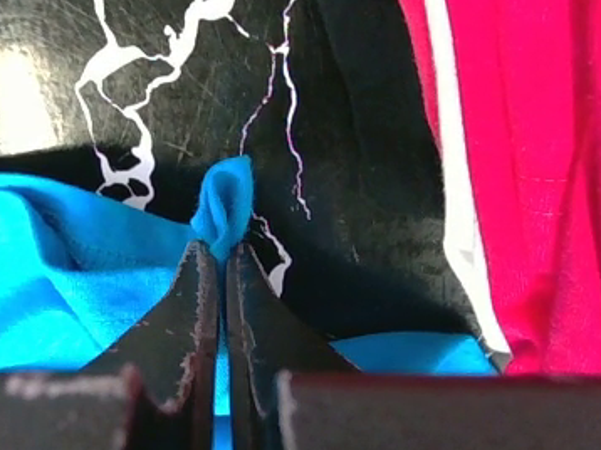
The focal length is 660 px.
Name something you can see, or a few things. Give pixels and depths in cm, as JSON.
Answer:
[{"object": "red shirt", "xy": [593, 49], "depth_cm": 9.3}]

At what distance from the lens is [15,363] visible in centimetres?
18.9

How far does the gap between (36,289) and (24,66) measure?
62mm

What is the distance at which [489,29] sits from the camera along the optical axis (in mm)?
111

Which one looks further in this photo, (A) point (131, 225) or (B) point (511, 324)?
(A) point (131, 225)

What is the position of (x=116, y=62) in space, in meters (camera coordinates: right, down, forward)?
(-0.047, -0.041, 0.162)

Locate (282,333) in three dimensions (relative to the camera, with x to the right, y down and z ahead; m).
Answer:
(-0.003, 0.015, 0.095)

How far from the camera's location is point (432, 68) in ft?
0.469

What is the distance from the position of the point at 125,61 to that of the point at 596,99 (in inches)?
4.35

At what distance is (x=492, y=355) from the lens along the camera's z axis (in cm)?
20.9

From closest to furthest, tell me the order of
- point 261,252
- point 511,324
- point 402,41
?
1. point 511,324
2. point 402,41
3. point 261,252

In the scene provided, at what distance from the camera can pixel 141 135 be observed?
6.75 inches

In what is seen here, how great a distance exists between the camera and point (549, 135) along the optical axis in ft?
0.367

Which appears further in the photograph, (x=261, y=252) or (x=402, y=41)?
(x=261, y=252)

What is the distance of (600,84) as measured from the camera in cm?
9.5

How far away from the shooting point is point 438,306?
202 mm

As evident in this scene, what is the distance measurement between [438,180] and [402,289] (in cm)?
3.7

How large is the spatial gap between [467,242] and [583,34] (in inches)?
2.41
